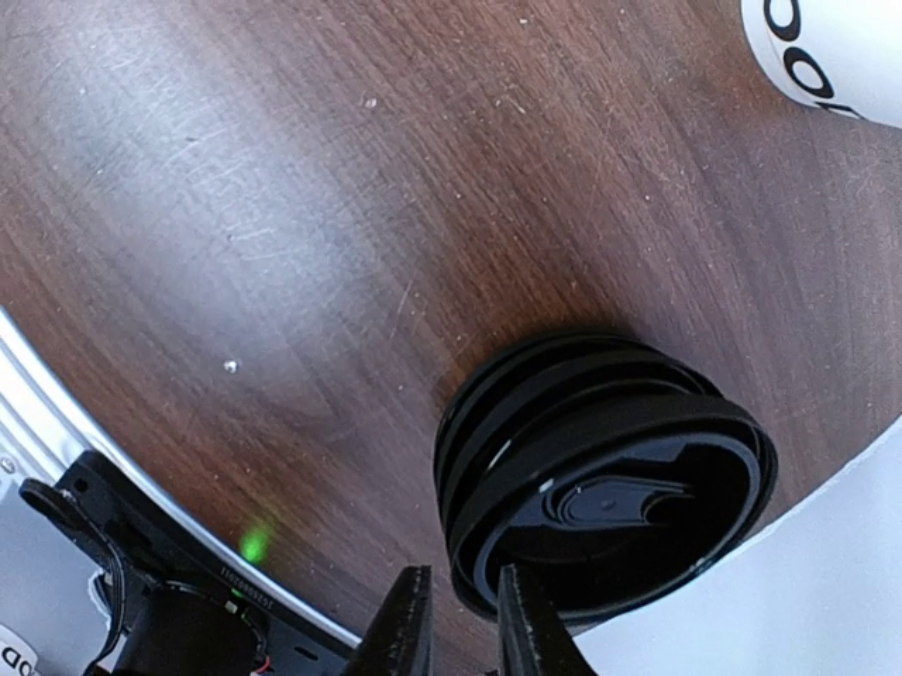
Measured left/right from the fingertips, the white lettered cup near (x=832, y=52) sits 0.096 metres to the right.
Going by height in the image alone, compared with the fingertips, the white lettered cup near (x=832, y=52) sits higher.
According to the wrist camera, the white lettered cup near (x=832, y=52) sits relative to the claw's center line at 0.121 metres up.
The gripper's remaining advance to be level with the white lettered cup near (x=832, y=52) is 0.043 metres.
